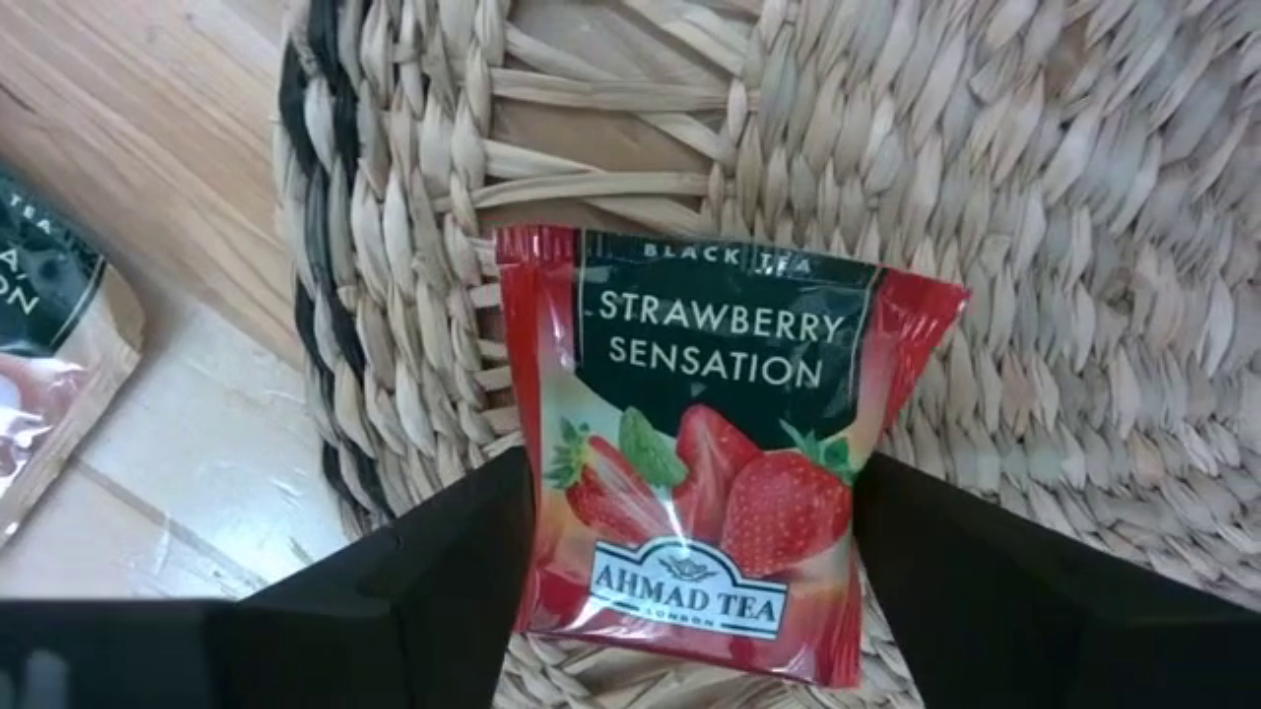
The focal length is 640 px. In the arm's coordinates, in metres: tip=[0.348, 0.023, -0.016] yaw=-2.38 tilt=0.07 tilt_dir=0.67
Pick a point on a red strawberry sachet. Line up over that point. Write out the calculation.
Red strawberry sachet: pixel (702, 483)
Going straight down, the gripper lands at: (695, 466)
Error right in the image: about 0.001 m
Error up in the image: about 0.009 m (measured parallel to the ground, though from here the point appears below the landing spot)
Image right, in the arm's axes = (cos(yaw), sin(yaw)) = (cos(-2.38), sin(-2.38)) = (-0.724, -0.690)
Image up, in the arm's axes = (-sin(yaw), cos(yaw)) = (0.690, -0.724)
Move = error right * image right + error up * image up = 0.001 * (-0.724, -0.690) + 0.009 * (0.690, -0.724) = (0.005, -0.007) m
Goal = tip + move = (0.348, 0.023) + (0.005, -0.007) = (0.353, 0.016) m
Length of the move = sqrt(0.005^2 + (-0.007)^2) = 0.009 m
Lined up already (within 0.02 m)? 0.009 < 0.02, so yes
